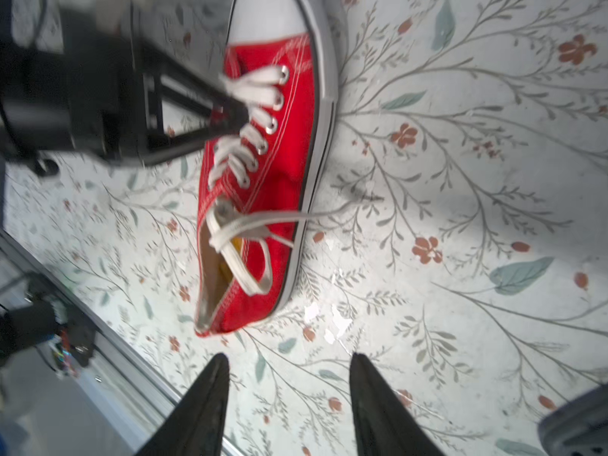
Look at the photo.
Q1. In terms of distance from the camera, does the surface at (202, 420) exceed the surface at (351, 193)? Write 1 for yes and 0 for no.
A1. 0

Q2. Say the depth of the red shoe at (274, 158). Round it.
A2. The camera is separated from the red shoe at (274, 158) by 18 cm.

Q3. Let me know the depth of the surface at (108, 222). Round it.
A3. The image puts the surface at (108, 222) at a depth of 34 cm.

